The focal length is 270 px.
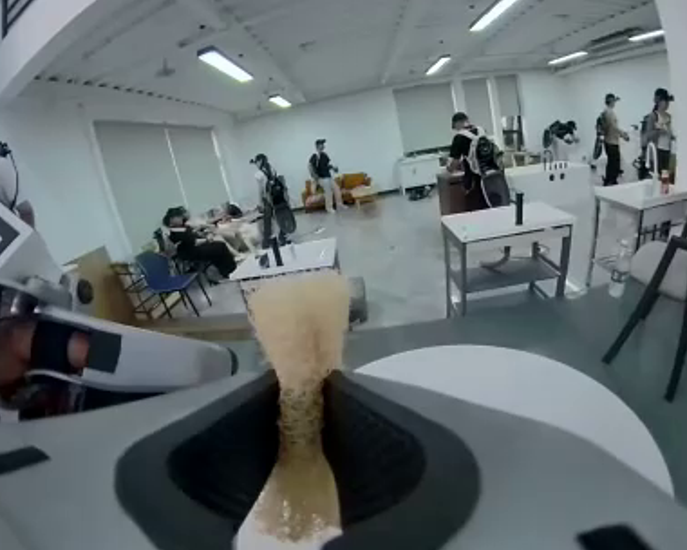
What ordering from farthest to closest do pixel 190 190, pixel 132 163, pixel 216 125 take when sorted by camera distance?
1. pixel 216 125
2. pixel 190 190
3. pixel 132 163

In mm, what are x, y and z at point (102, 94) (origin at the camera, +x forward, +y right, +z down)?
(2155, -2945, -2184)

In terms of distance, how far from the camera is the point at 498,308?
1599 millimetres

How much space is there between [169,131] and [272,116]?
214.0cm

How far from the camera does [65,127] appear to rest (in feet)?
5.777

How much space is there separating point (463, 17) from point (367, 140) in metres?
2.901

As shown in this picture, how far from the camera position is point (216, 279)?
11.510 ft

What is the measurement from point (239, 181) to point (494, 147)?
5.048m

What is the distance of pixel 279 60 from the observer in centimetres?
320.4

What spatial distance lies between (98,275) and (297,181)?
4.160 m

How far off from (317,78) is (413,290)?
4.325 meters

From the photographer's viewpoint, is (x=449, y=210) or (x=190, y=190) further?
(x=190, y=190)

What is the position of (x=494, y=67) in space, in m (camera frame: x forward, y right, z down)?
(4.369, 3.219, -4.054)

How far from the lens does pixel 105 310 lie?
221.4cm

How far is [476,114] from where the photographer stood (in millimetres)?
5007

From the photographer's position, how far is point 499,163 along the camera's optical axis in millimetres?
2513

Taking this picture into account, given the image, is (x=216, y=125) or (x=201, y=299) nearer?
(x=201, y=299)

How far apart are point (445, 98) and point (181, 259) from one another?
18.967 feet

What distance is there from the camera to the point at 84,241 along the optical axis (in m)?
2.121

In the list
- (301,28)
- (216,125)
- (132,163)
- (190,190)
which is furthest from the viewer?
(216,125)

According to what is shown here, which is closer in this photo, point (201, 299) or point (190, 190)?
point (201, 299)

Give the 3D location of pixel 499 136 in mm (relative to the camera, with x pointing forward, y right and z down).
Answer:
(5137, 3451, -2859)

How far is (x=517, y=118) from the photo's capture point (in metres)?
4.852
